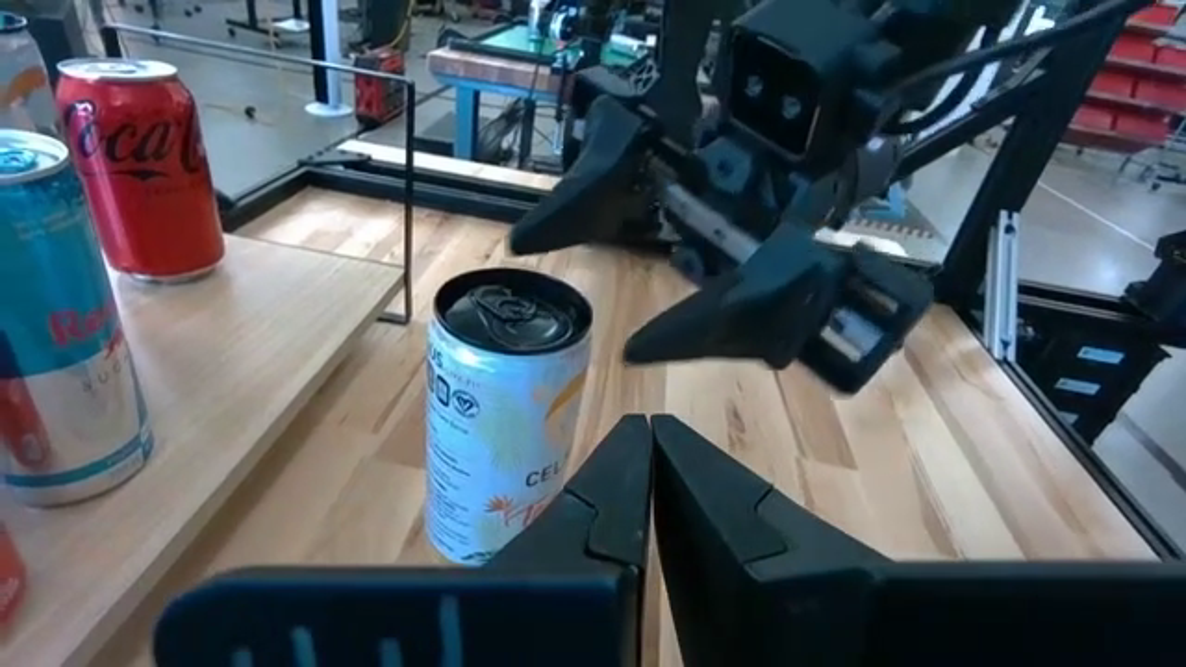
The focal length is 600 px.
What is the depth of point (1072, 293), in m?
0.687
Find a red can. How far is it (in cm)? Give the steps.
Pixel: (125, 100)
Edges: (116, 59), (165, 279)
Apparent size = √((165 − 116)² + (279 − 59)²) = 225 px
True size ≈ 12.6 cm
Depth = focal length × true size / apparent size = 600 × 12.6 / 225 = 33.6 cm
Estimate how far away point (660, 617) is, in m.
0.286
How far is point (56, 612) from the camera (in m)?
0.203
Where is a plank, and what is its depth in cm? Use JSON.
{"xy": [241, 336], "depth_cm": 35.0}
